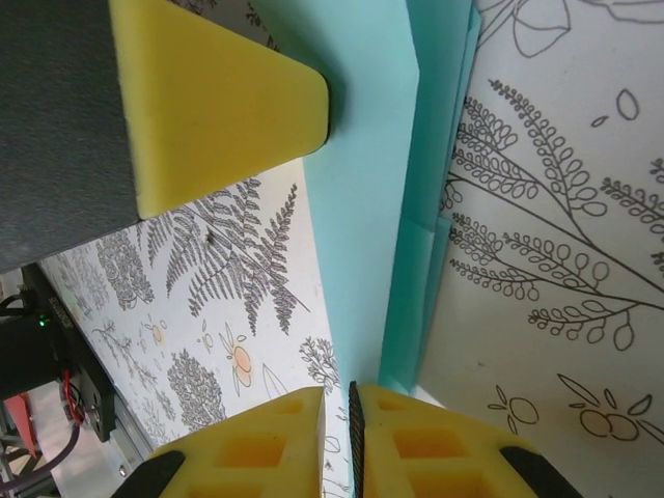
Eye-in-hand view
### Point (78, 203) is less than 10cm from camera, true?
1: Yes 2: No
1: Yes

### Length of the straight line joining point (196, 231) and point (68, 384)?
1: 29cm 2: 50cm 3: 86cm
1: 29cm

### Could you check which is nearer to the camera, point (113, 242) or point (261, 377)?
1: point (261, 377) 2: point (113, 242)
1: point (261, 377)

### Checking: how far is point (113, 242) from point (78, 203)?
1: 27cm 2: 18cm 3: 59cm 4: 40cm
2: 18cm

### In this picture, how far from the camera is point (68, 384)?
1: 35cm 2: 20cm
1: 35cm

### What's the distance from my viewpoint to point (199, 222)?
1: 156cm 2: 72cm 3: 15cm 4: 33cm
3: 15cm

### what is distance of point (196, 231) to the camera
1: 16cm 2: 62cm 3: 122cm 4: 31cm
1: 16cm

